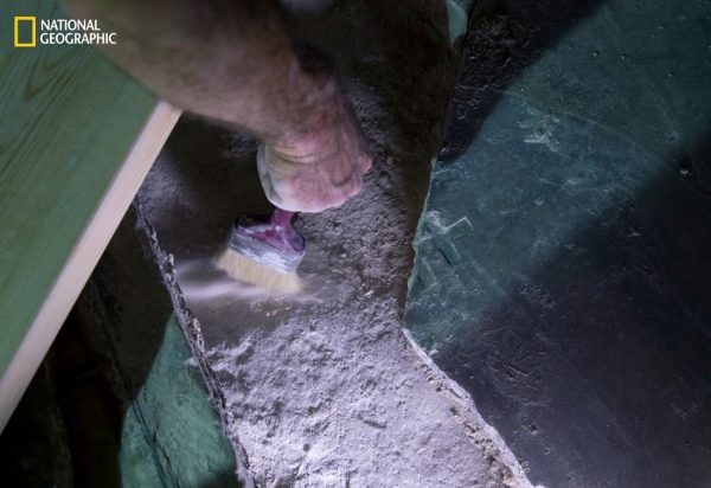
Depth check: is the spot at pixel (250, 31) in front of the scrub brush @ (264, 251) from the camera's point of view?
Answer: yes
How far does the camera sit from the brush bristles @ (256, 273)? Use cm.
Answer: around 87.4 cm
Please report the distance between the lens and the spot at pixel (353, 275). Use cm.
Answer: around 86.3 cm
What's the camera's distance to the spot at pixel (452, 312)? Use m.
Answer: around 0.780 m
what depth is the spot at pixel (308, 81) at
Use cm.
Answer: around 60.4 cm
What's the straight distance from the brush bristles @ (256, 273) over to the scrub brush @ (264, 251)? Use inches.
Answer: around 1.7 in
